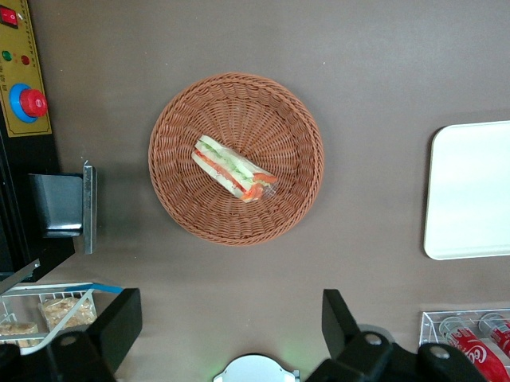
Is the basket at <179, 111> too wide to grasp if the fingers open to 20 cm?

yes

What should the robot do to move the sandwich at <233, 167> to where the basket at <179, 111> is? Give the distances along the camera's left/right, up/down and forward/back.

9.0 cm left, 9.5 cm up, 3.3 cm forward

